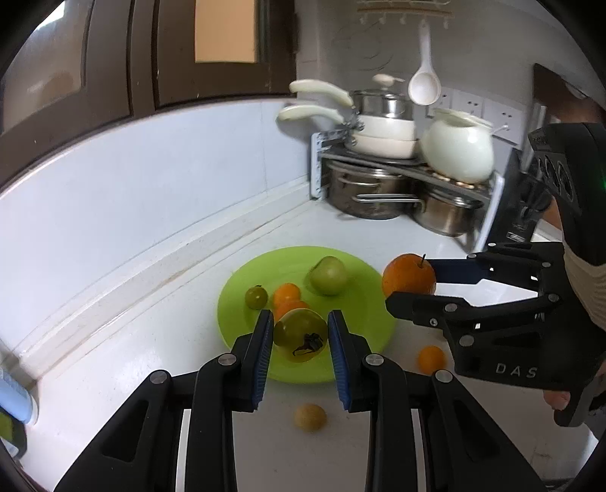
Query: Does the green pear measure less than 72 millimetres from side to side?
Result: yep
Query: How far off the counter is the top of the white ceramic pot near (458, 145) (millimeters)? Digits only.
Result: 249
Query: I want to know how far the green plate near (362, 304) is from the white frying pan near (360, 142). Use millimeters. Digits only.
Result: 327
